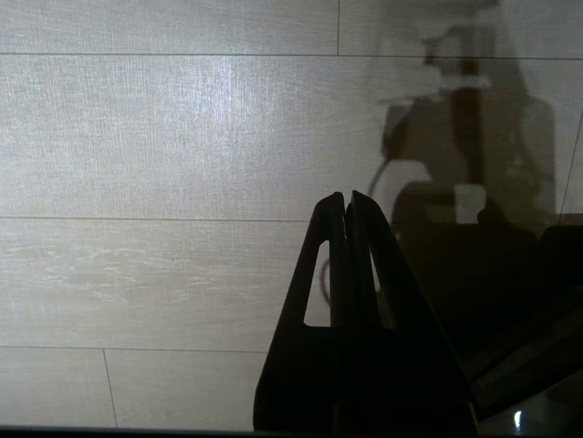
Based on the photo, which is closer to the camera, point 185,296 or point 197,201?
point 197,201

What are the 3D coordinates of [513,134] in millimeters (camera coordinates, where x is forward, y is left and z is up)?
(472, -260, 99)

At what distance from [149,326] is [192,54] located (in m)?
0.365

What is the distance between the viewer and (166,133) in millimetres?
496

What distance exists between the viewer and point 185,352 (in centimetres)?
59.6

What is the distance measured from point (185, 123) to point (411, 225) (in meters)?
0.301

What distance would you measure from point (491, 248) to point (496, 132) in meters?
0.146

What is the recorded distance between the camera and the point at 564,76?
1.470 ft

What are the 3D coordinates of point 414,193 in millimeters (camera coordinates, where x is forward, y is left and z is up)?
(501, -152, 32)

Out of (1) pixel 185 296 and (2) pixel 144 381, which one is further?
(2) pixel 144 381

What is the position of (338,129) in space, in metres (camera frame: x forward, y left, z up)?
(0.484, -0.056, 0.105)

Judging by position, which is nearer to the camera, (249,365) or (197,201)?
(197,201)

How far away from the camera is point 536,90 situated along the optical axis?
0.454 meters

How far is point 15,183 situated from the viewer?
0.529 metres

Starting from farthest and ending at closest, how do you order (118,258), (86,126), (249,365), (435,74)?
(249,365)
(118,258)
(86,126)
(435,74)

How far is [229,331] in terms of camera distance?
579 millimetres

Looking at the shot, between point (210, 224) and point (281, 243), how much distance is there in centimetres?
9.3

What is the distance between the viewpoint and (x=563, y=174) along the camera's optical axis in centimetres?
48.2

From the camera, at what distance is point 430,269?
1.742ft

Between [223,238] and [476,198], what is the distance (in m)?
0.321

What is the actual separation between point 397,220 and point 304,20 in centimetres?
25.5

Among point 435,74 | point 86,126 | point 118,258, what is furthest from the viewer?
point 118,258

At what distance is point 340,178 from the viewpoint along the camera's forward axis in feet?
1.645
